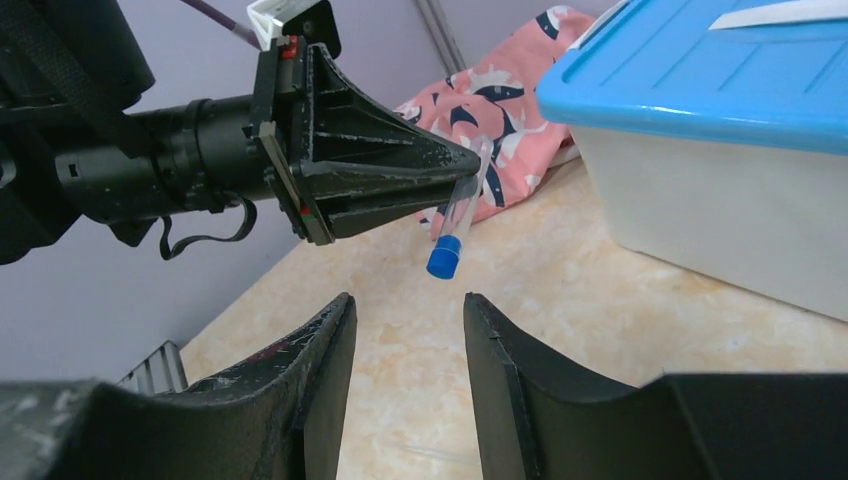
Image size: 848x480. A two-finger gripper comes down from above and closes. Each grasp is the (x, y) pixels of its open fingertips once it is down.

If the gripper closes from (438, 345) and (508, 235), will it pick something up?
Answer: Yes

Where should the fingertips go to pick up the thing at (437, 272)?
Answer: [[434, 282], [509, 291]]

